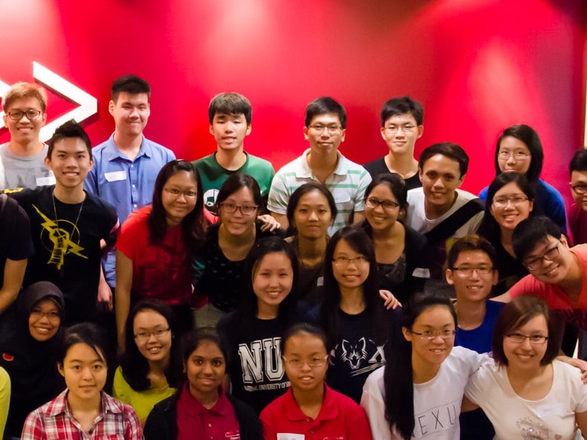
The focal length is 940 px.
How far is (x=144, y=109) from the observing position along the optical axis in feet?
17.2

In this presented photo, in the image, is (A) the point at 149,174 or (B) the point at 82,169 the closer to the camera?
(B) the point at 82,169

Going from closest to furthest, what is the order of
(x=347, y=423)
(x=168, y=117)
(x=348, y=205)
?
(x=347, y=423) < (x=348, y=205) < (x=168, y=117)

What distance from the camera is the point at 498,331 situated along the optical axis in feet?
12.5

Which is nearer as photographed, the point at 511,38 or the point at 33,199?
the point at 33,199

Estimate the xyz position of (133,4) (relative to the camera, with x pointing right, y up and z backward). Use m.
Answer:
(-1.01, 1.37, -5.94)

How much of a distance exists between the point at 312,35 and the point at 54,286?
309 cm

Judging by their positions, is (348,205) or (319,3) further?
(319,3)

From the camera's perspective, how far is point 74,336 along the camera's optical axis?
3418 mm

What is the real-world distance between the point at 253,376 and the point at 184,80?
2.72 metres

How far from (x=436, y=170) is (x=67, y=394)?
221 centimetres

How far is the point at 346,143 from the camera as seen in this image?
6.51 meters

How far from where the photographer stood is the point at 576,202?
198 inches

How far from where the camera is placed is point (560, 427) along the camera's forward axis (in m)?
3.82

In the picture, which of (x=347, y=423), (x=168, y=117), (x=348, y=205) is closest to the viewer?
(x=347, y=423)

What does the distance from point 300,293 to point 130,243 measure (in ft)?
2.53

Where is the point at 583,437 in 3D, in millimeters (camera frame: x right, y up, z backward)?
(1148, -879, -3987)

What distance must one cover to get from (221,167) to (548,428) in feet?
7.01

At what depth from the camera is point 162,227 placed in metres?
4.06

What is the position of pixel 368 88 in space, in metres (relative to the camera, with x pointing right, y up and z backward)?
(0.49, 0.88, -6.54)

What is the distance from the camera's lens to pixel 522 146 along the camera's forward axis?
5.11 metres

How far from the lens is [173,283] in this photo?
410cm

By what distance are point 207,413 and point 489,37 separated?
13.7 ft
